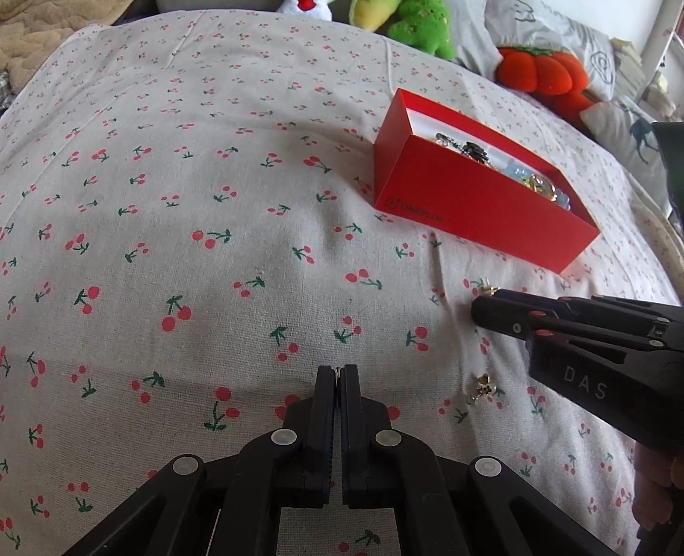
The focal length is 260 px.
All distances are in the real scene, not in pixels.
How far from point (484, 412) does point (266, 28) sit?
1.700 ft

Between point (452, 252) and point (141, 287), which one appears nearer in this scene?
point (141, 287)

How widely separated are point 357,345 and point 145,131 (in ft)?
0.728

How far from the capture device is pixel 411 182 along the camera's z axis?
0.593 ft

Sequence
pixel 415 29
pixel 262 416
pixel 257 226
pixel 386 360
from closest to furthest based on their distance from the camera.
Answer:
pixel 262 416 < pixel 386 360 < pixel 257 226 < pixel 415 29

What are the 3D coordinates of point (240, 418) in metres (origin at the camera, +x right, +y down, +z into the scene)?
(-0.038, 0.048, 0.105)

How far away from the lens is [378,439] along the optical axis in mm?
74

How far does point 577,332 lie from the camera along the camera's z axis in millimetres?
104

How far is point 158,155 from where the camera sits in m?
0.172

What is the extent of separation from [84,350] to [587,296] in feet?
1.142

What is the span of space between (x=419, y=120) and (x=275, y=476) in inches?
9.82

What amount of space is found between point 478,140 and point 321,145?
0.137 meters

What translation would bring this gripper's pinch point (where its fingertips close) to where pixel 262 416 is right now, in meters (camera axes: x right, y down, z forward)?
(-0.030, 0.013, -0.023)

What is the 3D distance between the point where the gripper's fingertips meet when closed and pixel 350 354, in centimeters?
0.7

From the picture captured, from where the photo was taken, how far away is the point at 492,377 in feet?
0.477

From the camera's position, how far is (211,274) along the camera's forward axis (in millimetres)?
135

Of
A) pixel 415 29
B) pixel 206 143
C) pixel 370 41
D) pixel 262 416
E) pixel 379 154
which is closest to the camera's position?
pixel 262 416

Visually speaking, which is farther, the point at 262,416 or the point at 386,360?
the point at 386,360

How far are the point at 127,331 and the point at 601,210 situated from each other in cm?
58.9

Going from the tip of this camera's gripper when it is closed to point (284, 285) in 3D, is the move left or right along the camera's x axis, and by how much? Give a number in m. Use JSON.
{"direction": "left", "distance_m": 0.027}

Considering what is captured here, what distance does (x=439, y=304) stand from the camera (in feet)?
0.535

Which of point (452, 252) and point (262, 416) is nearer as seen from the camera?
point (262, 416)

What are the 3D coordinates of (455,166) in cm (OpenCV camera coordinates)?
(6.7, -7.2, 16.8)

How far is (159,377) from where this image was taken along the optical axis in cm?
10.4

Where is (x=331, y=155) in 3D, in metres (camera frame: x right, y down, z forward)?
(-0.008, -0.095, 0.213)

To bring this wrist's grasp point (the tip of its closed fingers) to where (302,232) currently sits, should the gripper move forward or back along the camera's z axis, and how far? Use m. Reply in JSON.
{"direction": "forward", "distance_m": 0.033}

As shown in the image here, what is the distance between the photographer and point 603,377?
0.071m
